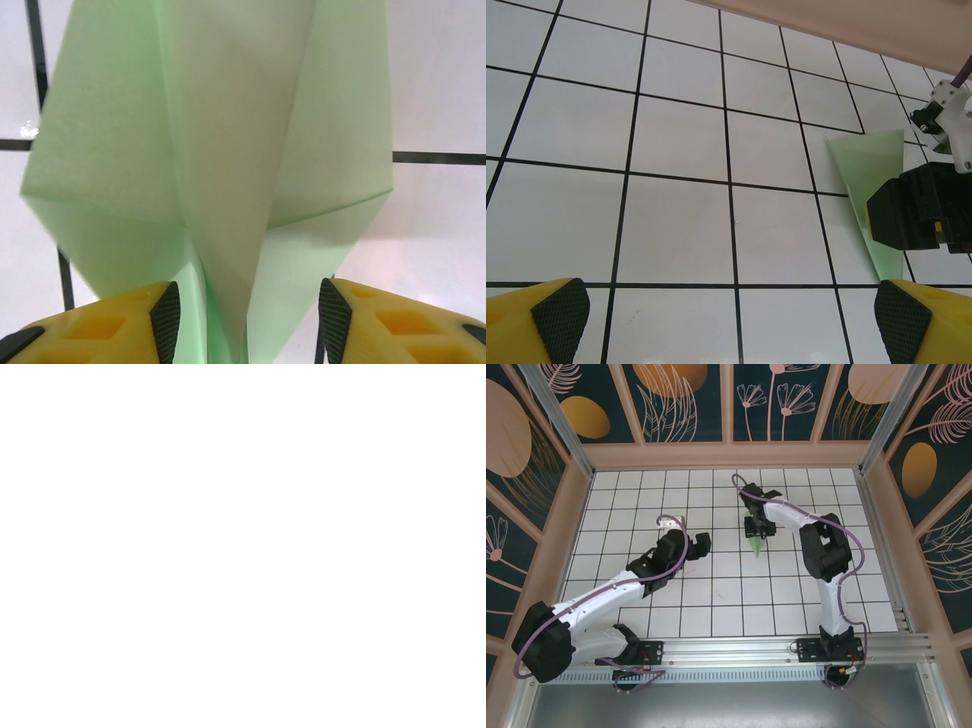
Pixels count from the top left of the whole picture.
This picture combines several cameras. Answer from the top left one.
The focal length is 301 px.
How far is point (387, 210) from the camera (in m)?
0.109
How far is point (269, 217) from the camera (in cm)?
11.1
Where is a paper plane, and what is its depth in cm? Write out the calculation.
Pixel: (228, 136)
Opposite edges: (22, 182), (392, 182)
Span in the image = 392 − 22 = 370 px
Real span ≈ 12.8 cm
Depth = focal length × real span / span in the image = 301 × 12.8 / 370 = 10.4 cm
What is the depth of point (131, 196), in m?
0.104
